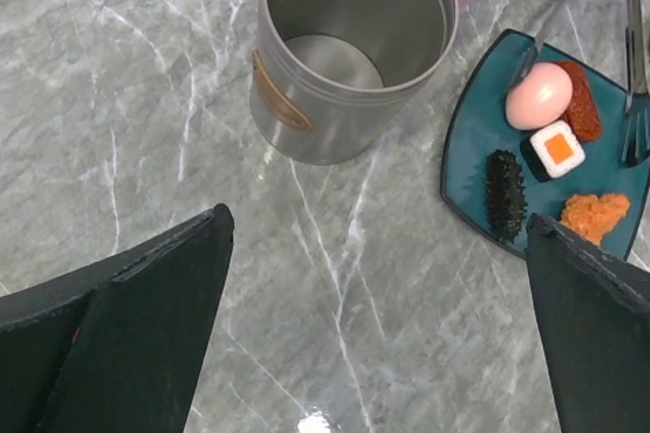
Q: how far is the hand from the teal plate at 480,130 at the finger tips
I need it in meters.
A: About 0.301 meters.
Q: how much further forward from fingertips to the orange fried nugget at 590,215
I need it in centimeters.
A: About 15.8 centimeters.
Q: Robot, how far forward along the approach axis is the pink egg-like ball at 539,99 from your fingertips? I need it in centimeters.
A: About 23.0 centimeters.
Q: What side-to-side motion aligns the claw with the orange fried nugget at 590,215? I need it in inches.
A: 6.1 inches right.
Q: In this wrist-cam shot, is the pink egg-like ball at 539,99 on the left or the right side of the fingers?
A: Right.
